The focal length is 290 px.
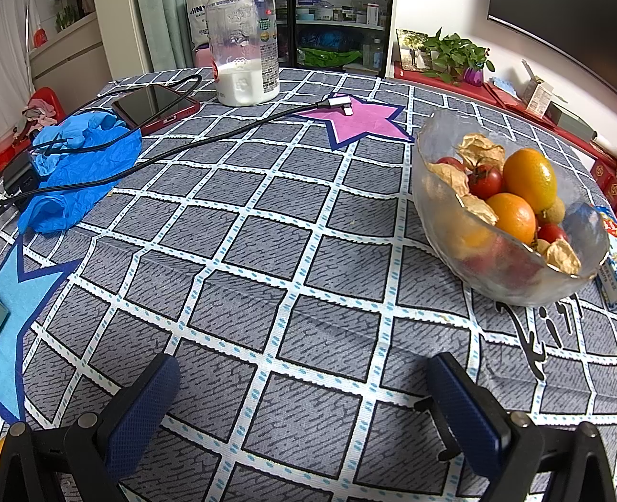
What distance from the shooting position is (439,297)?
5.19 inches

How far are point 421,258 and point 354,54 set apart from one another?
5.637 ft

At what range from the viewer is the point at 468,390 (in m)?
0.08

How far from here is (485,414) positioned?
64 millimetres

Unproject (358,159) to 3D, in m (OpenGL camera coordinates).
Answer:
(0.037, 0.067, -0.206)

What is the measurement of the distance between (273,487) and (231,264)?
10.4 centimetres

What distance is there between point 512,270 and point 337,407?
0.285ft

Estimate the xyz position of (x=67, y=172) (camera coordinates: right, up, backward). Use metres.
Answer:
(-0.218, 0.077, -0.193)

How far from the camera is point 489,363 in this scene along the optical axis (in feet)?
0.36

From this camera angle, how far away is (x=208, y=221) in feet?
0.53

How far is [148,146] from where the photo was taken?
229 millimetres

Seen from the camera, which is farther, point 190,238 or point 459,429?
point 190,238

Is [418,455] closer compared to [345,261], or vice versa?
[418,455]

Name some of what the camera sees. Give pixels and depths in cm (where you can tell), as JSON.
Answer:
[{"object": "black cable", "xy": [214, 139]}, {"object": "red-cased phone", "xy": [155, 107], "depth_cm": 27.3}, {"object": "frosted glass bowl", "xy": [492, 253]}, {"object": "clear bottle", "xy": [243, 38]}, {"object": "grey checked tablecloth", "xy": [262, 253], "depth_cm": 14.7}, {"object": "pink star", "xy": [358, 122], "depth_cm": 25.0}]

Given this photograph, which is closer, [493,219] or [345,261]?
[493,219]

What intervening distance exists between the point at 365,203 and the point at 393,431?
0.13m

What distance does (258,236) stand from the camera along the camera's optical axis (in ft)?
0.51

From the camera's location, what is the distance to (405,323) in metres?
0.12
